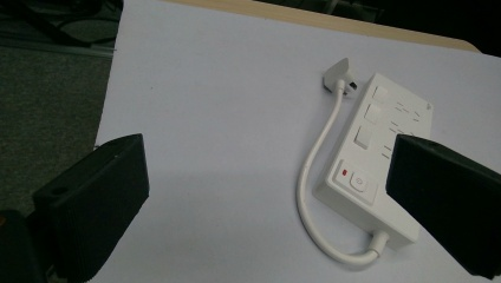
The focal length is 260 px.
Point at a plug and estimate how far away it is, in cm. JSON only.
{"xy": [338, 73], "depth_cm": 31.6}
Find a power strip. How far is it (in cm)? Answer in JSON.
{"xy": [390, 113], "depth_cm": 29.5}
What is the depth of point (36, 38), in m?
1.068
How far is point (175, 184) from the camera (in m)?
0.202
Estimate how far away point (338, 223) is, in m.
0.221
